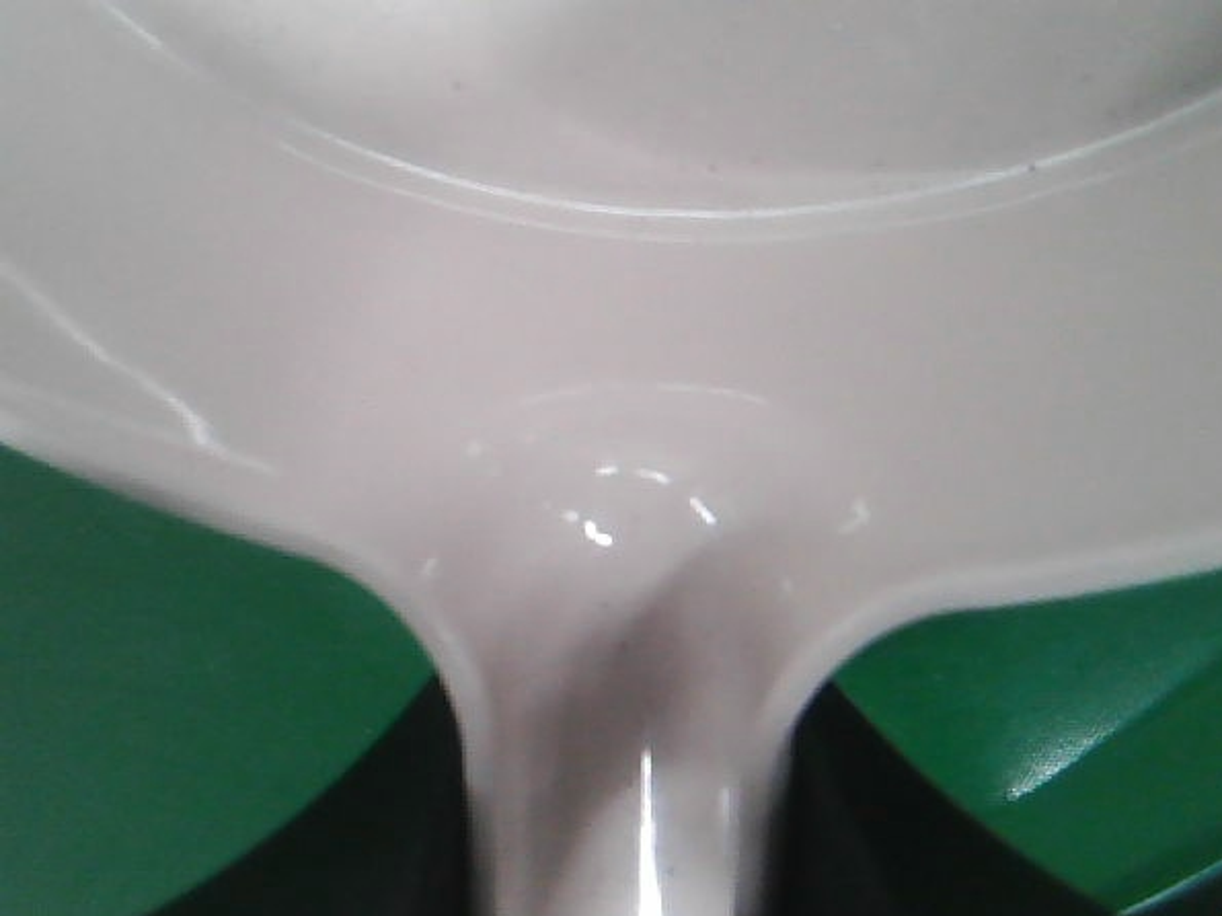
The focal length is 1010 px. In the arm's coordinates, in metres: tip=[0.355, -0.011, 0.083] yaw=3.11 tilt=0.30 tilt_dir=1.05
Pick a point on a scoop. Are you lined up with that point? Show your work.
Scoop: at (660, 309)
Going straight down, the gripper lands at: (627, 700)
Error right in the picture ≈ 0.000 m
Error up in the picture ≈ 0.040 m
Picture right, in the arm's axes = (cos(yaw), sin(yaw)) = (cos(3.11), sin(3.11)) = (-1.000, 0.032)
Picture up, in the arm's axes = (-sin(yaw), cos(yaw)) = (-0.032, -1.000)
Move = error right * picture right + error up * picture up = 0.000 * (-1.000, 0.032) + 0.040 * (-0.032, -1.000) = (-0.001, -0.040) m
Target = tip + move = (0.355, -0.011) + (-0.001, -0.040) = (0.354, -0.051) m
Distance to move = sqrt((-0.001)^2 + (-0.040)^2) = 0.040 m
Lined up (within 0.02 m)? 0.040 >= 0.02, so no
